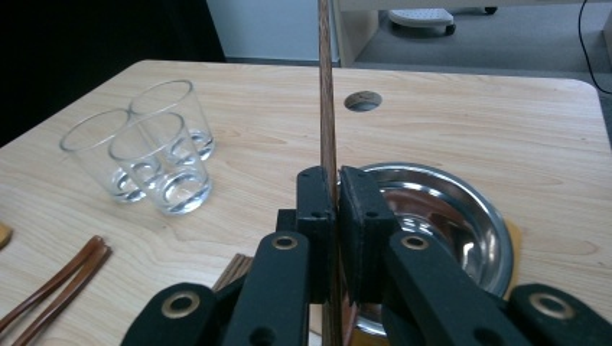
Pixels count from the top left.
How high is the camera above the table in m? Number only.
0.233
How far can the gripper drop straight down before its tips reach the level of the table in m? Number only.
0.150
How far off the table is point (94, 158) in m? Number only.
0.068
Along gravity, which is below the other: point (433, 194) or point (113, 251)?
point (113, 251)
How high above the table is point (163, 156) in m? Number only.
0.073
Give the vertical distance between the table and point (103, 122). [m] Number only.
0.074
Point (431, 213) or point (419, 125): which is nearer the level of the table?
point (419, 125)
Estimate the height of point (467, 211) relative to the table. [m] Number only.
0.040
